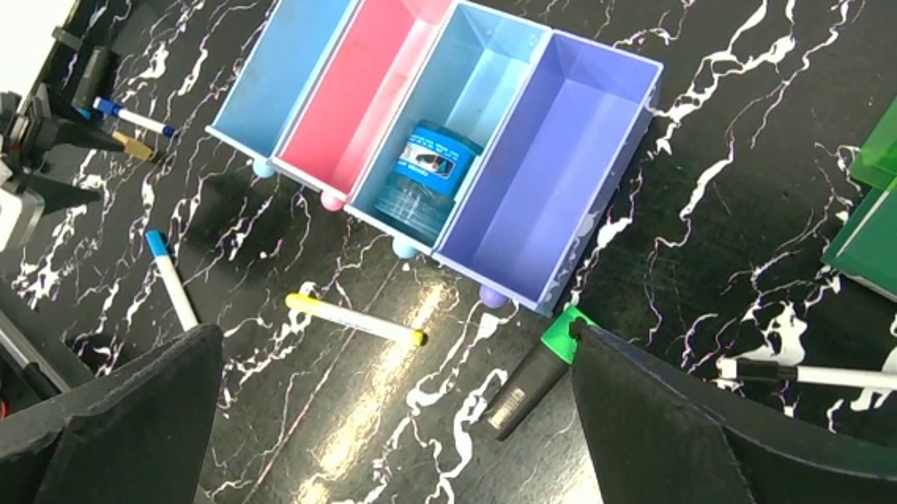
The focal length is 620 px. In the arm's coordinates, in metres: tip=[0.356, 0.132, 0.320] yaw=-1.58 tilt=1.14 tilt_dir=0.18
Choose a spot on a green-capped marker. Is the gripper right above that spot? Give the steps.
Green-capped marker: pixel (547, 361)
Where the gripper would land: (560, 380)
Error right in the picture ≈ -0.007 m
Error up in the picture ≈ 0.012 m
Picture right, in the arm's axes = (cos(yaw), sin(yaw)) = (cos(-1.58), sin(-1.58)) = (-0.009, -1.000)
Picture up, in the arm's axes = (-sin(yaw), cos(yaw)) = (1.000, -0.009)
Move = error right · picture right + error up · picture up = -0.007 · (-0.009, -1.000) + 0.012 · (1.000, -0.009) = (0.012, 0.007) m
Goal = tip + move = (0.356, 0.132) + (0.012, 0.007) = (0.368, 0.139) m
Distance to move = √(0.012² + 0.007²) = 0.014 m
Lined up (within 0.02 m)? 0.014 < 0.02, so yes
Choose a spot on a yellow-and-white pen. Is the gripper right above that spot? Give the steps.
Yellow-and-white pen: pixel (300, 303)
Where the gripper would land: (560, 380)
Error right in the picture ≈ -0.210 m
Error up in the picture ≈ 0.067 m
Picture right, in the arm's axes = (cos(yaw), sin(yaw)) = (cos(-1.58), sin(-1.58)) = (-0.009, -1.000)
Picture up, in the arm's axes = (-sin(yaw), cos(yaw)) = (1.000, -0.009)
Move = error right · picture right + error up · picture up = -0.210 · (-0.009, -1.000) + 0.067 · (1.000, -0.009) = (0.069, 0.209) m
Goal = tip + move = (0.356, 0.132) + (0.069, 0.209) = (0.425, 0.341) m
Distance to move = √(0.069² + 0.209²) = 0.220 m
Lined up (within 0.02 m)? 0.220 ≥ 0.02, so no
